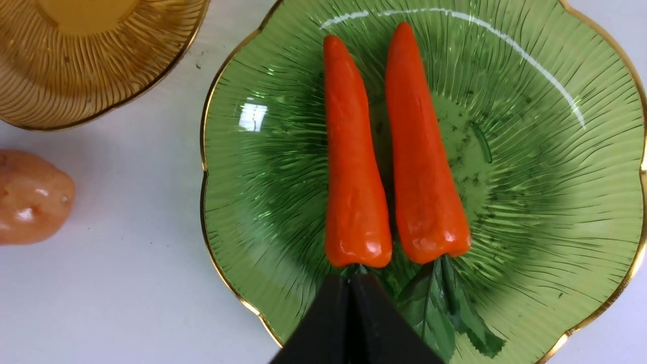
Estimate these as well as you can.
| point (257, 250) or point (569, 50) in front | point (569, 50) |
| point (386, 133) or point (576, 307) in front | point (576, 307) |
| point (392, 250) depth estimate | 10.9 in |
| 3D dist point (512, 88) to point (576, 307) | 5.2 in |
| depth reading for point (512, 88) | 11.0 in |
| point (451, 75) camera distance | 11.4 in |
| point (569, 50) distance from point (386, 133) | 4.5 in |
